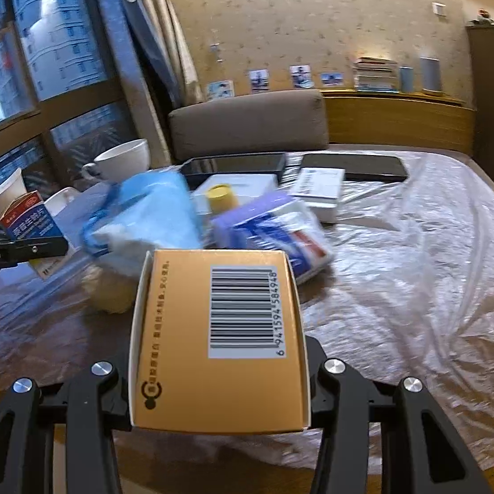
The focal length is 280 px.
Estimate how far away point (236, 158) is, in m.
0.370
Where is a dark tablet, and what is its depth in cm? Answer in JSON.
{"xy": [357, 167], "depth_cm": 29.4}
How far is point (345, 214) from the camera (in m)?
0.235
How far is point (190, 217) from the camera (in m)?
0.217
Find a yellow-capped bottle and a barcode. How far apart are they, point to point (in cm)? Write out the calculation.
Yellow-capped bottle: pixel (220, 198), depth ~ 23.9 cm
Barcode: pixel (218, 343), depth ~ 7.4 cm
Gap in the image plane ~ 7.3 cm
Depth gap = 23.9 - 7.4 = 16.5 cm
Straight-line distance = sqrt(gap in the image plane**2 + depth gap**2) = sqrt(7.3**2 + 16.5**2) = 18.0 cm
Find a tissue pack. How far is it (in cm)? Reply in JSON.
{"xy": [276, 235], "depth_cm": 18.4}
